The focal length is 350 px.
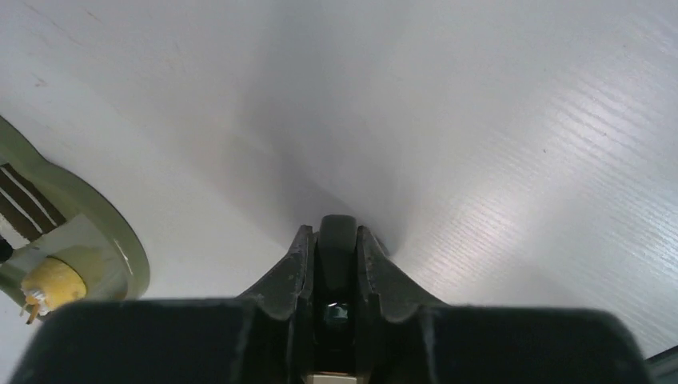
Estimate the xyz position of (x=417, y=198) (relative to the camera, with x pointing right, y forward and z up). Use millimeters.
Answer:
(45, 203, -3)

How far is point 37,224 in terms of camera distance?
28.8 centimetres

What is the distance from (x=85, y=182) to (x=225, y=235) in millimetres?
127

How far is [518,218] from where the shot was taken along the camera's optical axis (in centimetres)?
19.2

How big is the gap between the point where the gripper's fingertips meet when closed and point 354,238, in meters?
0.02

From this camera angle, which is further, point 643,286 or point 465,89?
point 643,286

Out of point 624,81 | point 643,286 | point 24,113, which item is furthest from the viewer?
point 24,113

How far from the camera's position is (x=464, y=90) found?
16.7cm

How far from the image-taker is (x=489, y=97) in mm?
165

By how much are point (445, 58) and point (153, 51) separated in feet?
0.55

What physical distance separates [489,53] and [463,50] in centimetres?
1.2

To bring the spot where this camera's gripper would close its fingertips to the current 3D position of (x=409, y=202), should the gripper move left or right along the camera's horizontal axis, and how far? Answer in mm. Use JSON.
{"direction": "right", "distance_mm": 42}

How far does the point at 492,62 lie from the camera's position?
15.8cm

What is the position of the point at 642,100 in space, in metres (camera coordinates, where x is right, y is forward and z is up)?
(0.131, 0.149, 0.040)

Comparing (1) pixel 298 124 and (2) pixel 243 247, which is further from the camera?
(2) pixel 243 247

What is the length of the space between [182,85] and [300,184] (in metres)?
0.09

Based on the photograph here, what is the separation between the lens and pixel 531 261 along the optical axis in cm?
20.4

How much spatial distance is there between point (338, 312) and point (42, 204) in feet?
1.03

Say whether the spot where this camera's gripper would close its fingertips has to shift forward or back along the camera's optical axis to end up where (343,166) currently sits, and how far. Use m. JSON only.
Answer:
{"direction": "forward", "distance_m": 0.057}

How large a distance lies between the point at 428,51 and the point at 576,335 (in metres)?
0.15

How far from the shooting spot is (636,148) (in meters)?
0.16

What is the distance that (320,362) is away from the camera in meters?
0.11

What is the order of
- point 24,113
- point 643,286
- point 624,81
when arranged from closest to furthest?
point 624,81, point 643,286, point 24,113

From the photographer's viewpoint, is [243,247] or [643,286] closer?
[643,286]

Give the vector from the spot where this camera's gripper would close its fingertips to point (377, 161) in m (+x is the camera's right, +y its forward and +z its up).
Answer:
(0.022, 0.049, 0.035)

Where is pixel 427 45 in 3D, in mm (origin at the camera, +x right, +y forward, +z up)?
(40, 162, 69)

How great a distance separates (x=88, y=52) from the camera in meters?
0.22
